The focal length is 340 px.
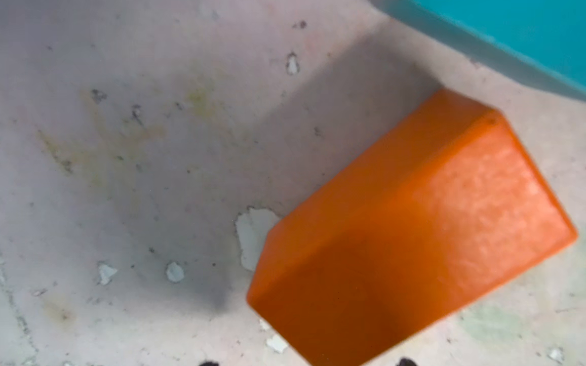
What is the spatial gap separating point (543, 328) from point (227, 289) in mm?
94

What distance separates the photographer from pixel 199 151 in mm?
91

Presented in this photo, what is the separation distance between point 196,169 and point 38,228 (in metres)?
0.055

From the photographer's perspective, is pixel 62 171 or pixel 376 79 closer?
pixel 376 79

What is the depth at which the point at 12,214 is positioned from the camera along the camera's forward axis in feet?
0.348

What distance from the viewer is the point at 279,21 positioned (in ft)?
0.248

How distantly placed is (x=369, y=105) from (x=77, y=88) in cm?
7.4

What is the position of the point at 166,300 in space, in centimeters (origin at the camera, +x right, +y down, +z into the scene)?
(-3.9, 3.4, 11.1)

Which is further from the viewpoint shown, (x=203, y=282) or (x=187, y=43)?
(x=203, y=282)

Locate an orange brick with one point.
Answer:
(409, 236)

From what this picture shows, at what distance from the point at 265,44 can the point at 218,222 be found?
48mm

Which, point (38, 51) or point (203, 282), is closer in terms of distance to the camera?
point (38, 51)

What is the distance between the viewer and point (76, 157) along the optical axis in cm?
9.6

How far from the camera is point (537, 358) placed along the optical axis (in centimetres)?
10.3

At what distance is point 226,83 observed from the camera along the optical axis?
83 millimetres

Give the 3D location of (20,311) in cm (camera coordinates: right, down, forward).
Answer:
(-9.1, 4.0, 12.1)

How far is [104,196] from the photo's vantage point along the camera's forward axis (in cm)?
10.0

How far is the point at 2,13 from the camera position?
0.083 meters
